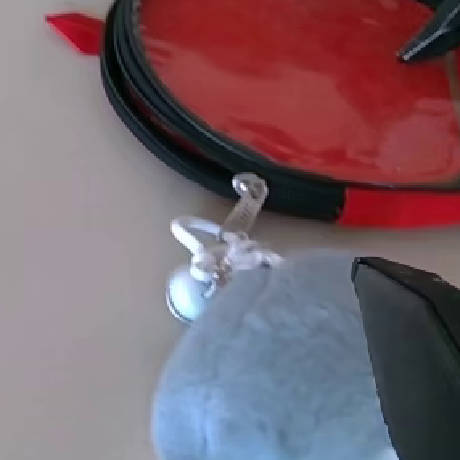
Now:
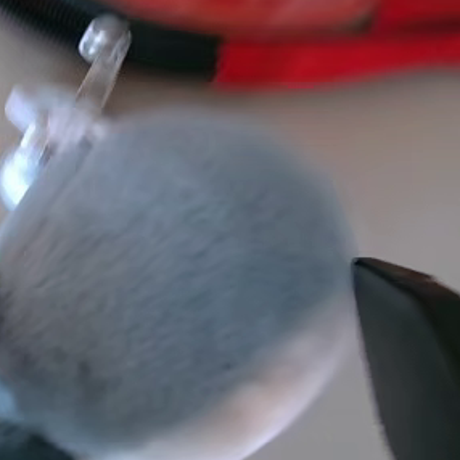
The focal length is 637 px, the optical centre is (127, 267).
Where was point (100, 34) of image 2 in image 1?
[245, 180]
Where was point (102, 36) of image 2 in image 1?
[246, 181]
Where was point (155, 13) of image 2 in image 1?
[290, 165]
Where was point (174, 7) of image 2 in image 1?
[305, 160]
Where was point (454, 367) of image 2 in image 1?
on the gripper
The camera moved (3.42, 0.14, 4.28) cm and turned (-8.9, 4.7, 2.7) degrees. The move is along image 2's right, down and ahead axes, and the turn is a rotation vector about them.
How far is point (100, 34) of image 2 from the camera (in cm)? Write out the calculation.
Same point in image 1: (245, 180)
Lens distortion: small
Without the rotation = (245, 180) rotated by (8.9, -4.7, -2.7) degrees = (188, 73)
Parallax in x = 188 - 100 = 88 px
Pixels from centre = 188 - 127 = 61 px
Depth = (focal length · move right - pixels from centre · move ahead) / parallax = (637 · 3.42 - 61 · 4.28) / 88 = (2178.54 - 261.08) / 88 = 1917.46 / 88 = 21.8 cm
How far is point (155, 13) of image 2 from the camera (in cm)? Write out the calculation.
Same point in image 1: (290, 165)
Lens distortion: small
Without the rotation = (290, 165) rotated by (8.9, -4.7, -2.7) degrees = (233, 56)
Parallax in x = 233 - 155 = 78 px
Pixels from centre = 233 - 127 = 106 px
Depth = (focal length · move right - pixels from centre · move ahead) / parallax = (637 · 3.42 - 106 · 4.28) / 78 = (2178.54 - 453.68) / 78 = 1724.86 / 78 = 22.1 cm
